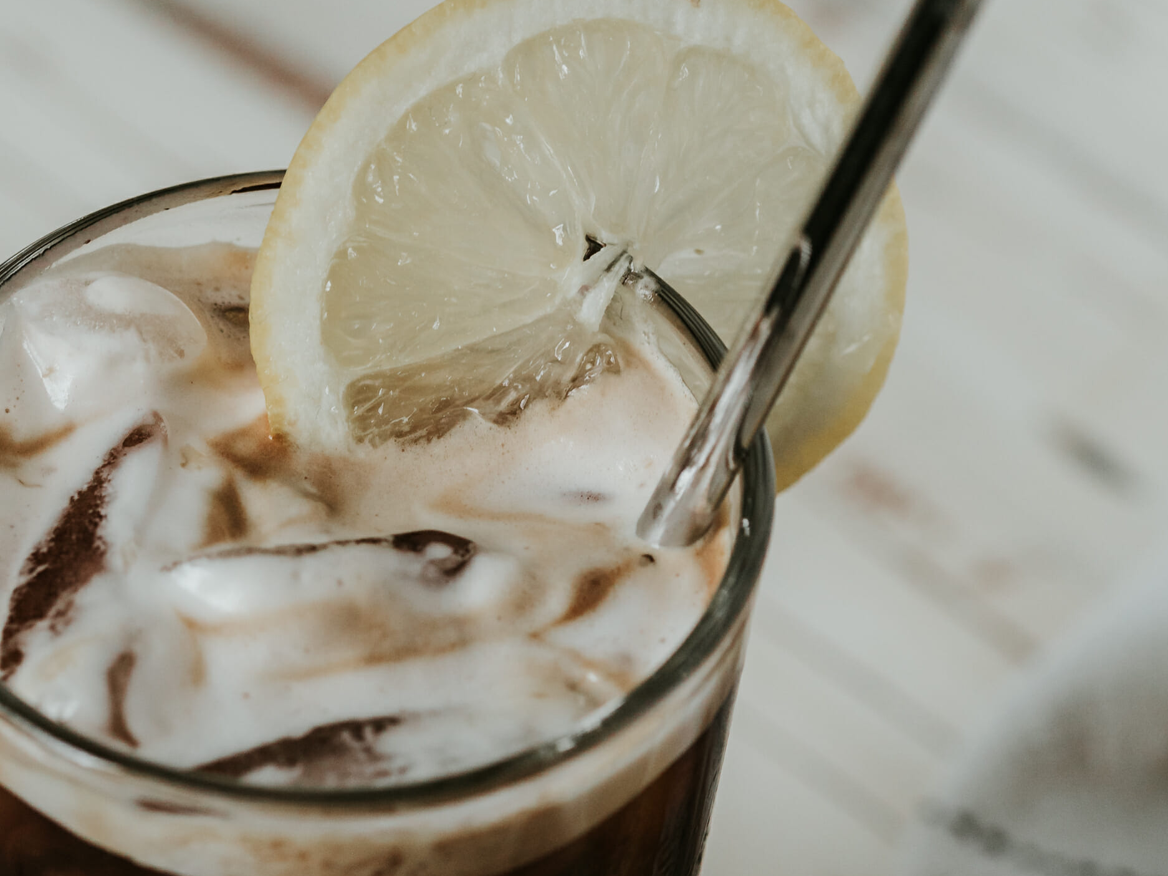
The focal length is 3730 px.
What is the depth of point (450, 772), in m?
0.318
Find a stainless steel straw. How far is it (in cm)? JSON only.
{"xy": [823, 237], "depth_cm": 31.6}
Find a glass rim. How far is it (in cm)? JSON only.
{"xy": [207, 783], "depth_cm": 31.1}
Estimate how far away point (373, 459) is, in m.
0.352
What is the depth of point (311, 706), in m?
0.325
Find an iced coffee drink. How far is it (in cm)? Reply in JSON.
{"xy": [349, 760], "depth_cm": 32.1}
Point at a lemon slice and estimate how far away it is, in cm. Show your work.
Pixel: (551, 204)
Edges: (252, 289), (846, 120)
Size in pixels = √((846 − 252)² + (289 − 120)²) = 618 px
True size ≈ 5.8 cm
Depth = focal length × true size / size in pixels = 3730 × 5.8 / 618 = 35.0 cm
